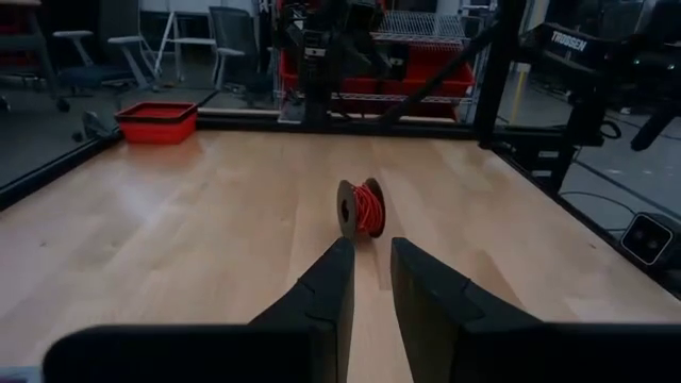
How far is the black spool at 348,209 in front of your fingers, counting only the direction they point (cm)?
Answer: 25.4 centimeters or so.
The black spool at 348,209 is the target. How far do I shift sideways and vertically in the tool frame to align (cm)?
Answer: It's 0.5 centimeters to the left and 8.9 centimeters down in the gripper's frame.
